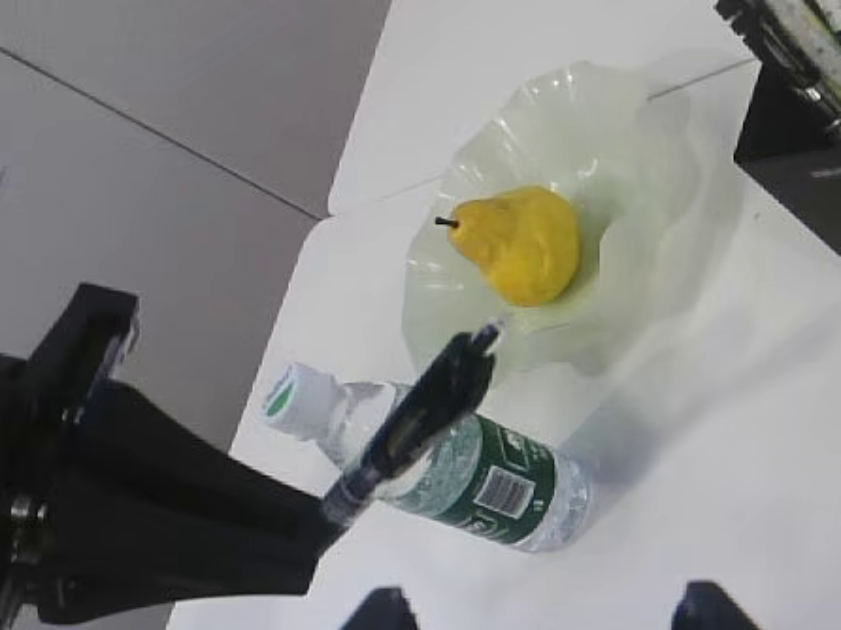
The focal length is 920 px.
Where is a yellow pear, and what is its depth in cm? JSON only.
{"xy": [521, 234], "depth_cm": 55.0}
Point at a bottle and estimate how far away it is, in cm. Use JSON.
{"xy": [491, 481], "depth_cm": 45.8}
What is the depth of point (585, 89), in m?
0.576
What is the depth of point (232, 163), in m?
1.382
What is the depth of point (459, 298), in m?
0.624
